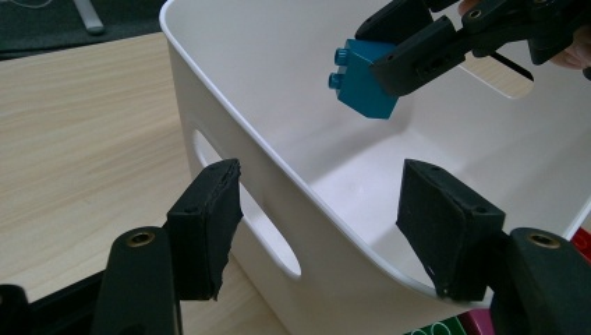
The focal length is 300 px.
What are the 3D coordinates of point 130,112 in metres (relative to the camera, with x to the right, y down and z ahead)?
(-0.158, -0.053, 0.288)

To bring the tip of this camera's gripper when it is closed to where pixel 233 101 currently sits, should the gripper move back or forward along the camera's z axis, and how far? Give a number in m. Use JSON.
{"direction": "forward", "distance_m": 0.100}

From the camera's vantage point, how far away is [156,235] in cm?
6.8

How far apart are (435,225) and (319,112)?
0.242m

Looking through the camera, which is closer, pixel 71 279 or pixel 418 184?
pixel 418 184

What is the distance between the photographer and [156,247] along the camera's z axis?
64 mm

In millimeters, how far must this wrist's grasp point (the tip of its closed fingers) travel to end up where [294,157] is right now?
171

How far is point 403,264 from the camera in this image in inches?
9.28

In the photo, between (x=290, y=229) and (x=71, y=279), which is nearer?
(x=290, y=229)

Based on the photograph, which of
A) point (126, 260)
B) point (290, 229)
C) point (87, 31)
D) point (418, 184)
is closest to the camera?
point (126, 260)

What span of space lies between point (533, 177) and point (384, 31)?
6.79 inches

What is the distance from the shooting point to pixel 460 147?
306 mm

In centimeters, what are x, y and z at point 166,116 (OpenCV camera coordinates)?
(-12.5, -5.0, 29.2)

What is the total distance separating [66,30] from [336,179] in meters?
1.646

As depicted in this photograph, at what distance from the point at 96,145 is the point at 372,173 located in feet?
0.812

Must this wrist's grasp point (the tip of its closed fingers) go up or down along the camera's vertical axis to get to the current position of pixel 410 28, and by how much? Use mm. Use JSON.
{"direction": "up", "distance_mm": 87}

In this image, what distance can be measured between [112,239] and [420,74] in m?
0.222

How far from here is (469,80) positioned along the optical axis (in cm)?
27.6

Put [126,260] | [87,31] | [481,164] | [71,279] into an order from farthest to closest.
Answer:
[87,31]
[481,164]
[71,279]
[126,260]

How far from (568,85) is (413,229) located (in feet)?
0.766

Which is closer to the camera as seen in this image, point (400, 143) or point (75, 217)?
point (75, 217)

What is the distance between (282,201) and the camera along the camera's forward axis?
0.102 meters

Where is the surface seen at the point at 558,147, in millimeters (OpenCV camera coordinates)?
(200, -16, 229)

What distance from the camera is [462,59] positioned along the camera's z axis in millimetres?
138

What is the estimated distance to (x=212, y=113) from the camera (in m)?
0.116

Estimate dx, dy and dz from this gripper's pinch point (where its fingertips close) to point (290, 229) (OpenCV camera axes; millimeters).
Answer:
(-11, 15, -5)

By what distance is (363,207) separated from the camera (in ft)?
0.864
